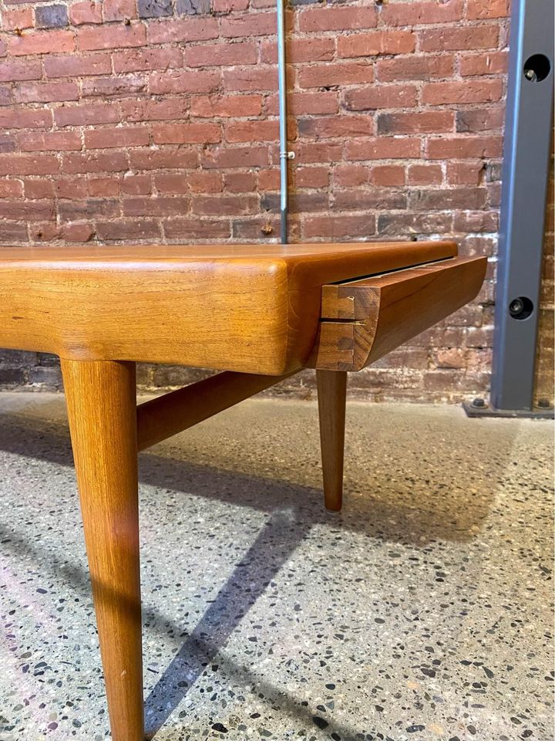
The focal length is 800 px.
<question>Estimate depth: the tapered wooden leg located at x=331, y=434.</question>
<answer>1.62 m</answer>
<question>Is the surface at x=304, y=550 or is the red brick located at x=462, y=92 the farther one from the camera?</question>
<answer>the red brick located at x=462, y=92</answer>
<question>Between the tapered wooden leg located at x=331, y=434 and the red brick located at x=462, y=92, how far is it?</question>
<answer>1.11 m</answer>
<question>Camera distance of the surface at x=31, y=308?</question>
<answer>1.07 m</answer>
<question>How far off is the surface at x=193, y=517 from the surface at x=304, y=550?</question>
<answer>0.27 m</answer>
